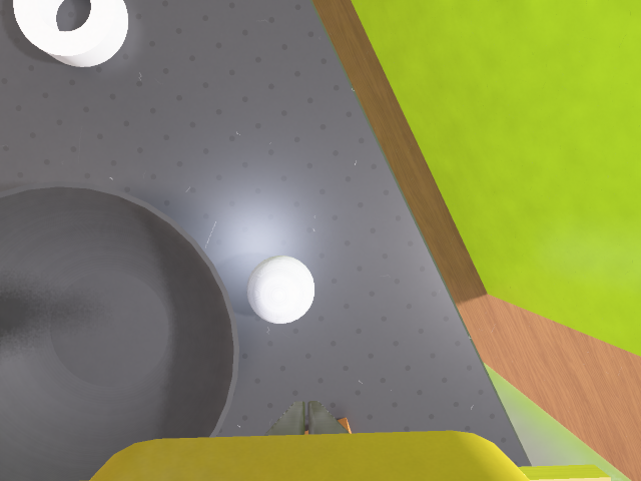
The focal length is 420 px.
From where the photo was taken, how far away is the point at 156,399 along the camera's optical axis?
281mm

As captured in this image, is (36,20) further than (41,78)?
No

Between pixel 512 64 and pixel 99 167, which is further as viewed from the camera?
pixel 512 64

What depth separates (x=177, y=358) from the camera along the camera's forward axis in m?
0.28

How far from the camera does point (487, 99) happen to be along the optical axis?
27.78 inches

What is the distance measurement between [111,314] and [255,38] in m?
0.21

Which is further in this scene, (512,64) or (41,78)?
(512,64)

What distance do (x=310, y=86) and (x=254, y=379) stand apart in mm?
203

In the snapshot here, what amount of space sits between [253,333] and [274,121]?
5.68 inches

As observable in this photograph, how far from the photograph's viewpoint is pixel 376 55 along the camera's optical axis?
1.12 meters

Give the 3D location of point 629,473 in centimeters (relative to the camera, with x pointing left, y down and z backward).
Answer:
(-87.9, 66.2, -120.3)

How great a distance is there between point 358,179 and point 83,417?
24.0 centimetres

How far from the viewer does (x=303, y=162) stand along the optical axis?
0.29 m

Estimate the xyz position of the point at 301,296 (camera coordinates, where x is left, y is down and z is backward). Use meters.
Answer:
(0.011, 0.033, -0.252)

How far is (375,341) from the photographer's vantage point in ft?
0.96

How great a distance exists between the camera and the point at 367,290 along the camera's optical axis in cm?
29.2

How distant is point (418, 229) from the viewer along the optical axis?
0.955 feet
